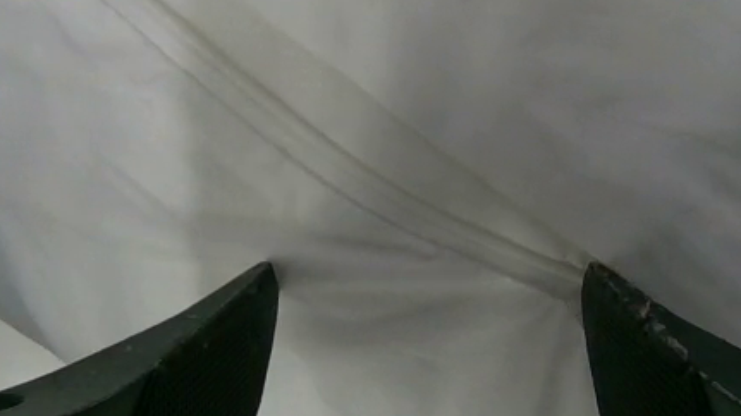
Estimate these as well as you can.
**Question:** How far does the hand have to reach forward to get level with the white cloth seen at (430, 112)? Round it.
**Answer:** around 2 centimetres

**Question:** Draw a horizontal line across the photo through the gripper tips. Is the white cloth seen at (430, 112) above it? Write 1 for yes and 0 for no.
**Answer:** 1

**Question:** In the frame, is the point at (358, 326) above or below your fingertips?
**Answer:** below

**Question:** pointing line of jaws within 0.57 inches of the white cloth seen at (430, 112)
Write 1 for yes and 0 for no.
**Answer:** 0

